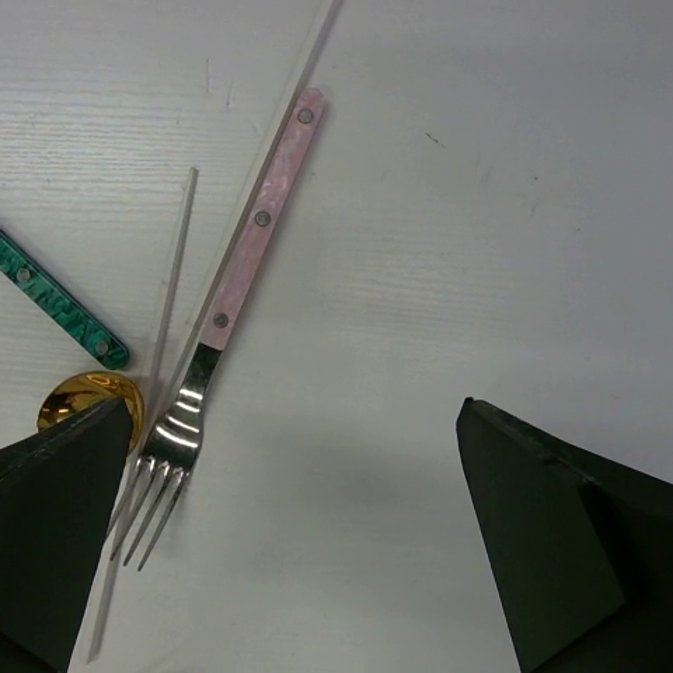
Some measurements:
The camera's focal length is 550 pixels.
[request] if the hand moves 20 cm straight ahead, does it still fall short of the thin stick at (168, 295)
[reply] nope
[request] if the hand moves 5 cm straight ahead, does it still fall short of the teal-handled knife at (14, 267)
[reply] yep
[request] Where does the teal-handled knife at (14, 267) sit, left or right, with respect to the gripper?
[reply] left
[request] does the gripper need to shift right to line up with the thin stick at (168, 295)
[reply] nope
